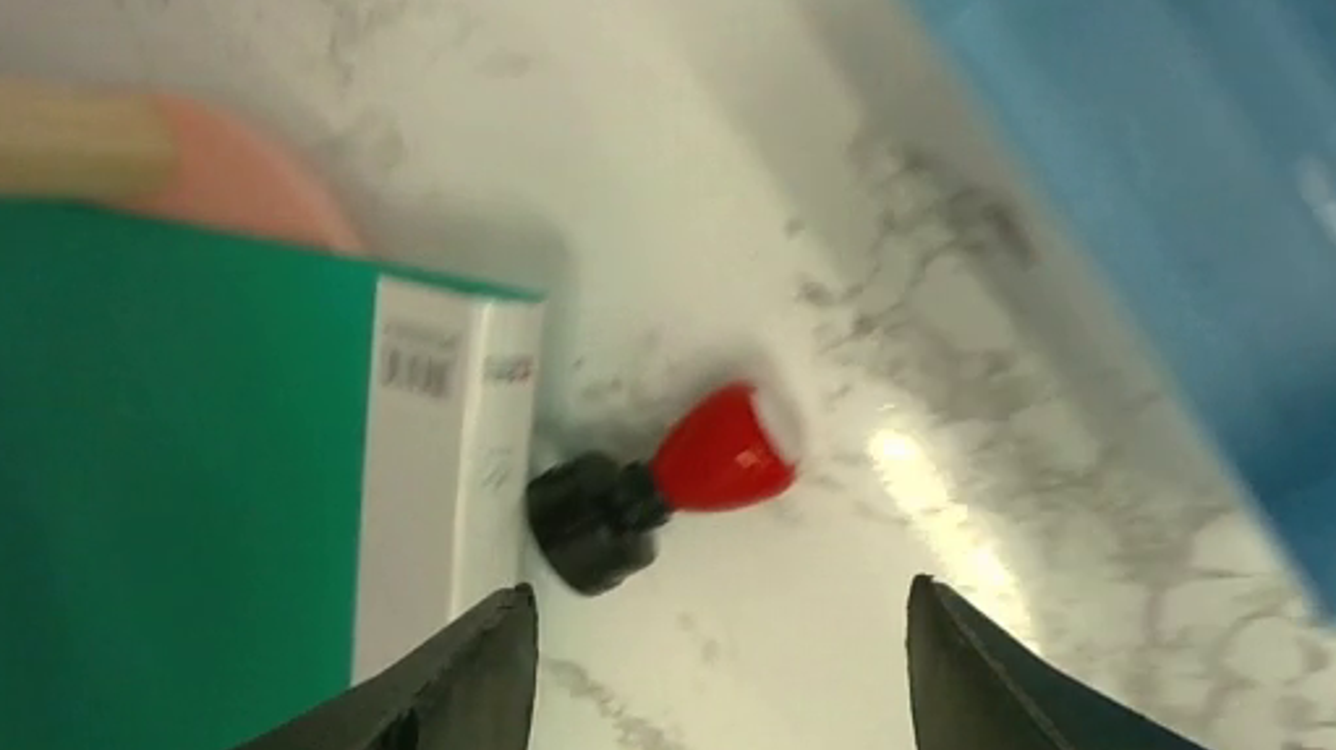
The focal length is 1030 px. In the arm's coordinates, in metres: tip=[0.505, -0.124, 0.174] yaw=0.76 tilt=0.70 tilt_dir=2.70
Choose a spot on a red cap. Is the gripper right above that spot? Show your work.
Red cap: pixel (665, 479)
Going straight down, the gripper lands at: (889, 410)
Gap right in the image ≈ -0.059 m
Gap up in the image ≈ -0.017 m
Image right, in the arm's axes = (cos(yaw), sin(yaw)) = (cos(0.76), sin(0.76)) = (0.725, 0.689)
Image up, in the arm's axes = (-sin(yaw), cos(yaw)) = (-0.689, 0.725)
Move = gap right × image right + gap up × image up = -0.059 × (0.725, 0.689) + (-0.017) × (-0.689, 0.725) = (-0.031, -0.053) m
New position = tip + move = (0.505, -0.124) + (-0.031, -0.053) = (0.474, -0.177) m
Distance to move = √((-0.031)² + (-0.053)²) = 0.061 m
Lined up (within 0.02 m)? 0.061 ≥ 0.02, so no
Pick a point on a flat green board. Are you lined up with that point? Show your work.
Flat green board: pixel (118, 500)
Going straight down, the gripper lands at: (889, 410)
Gap right in the image ≈ -0.246 m
Gap up in the image ≈ -0.032 m
Image right, in the arm's axes = (cos(yaw), sin(yaw)) = (cos(0.76), sin(0.76)) = (0.725, 0.689)
Image up, in the arm's axes = (-sin(yaw), cos(yaw)) = (-0.689, 0.725)
Move = gap right × image right + gap up × image up = -0.246 × (0.725, 0.689) + (-0.032) × (-0.689, 0.725) = (-0.156, -0.193) m
New position = tip + move = (0.505, -0.124) + (-0.156, -0.193) = (0.349, -0.317) m
Distance to move = √((-0.156)² + (-0.193)²) = 0.248 m
Lined up (within 0.02 m)? 0.248 ≥ 0.02, so no
